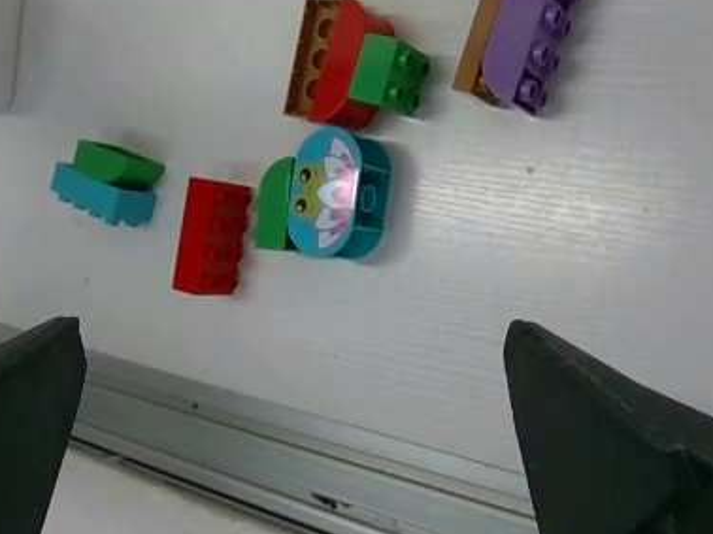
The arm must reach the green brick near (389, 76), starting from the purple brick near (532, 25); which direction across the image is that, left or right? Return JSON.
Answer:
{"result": "left"}
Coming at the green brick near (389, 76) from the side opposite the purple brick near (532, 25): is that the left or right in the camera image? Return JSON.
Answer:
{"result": "left"}
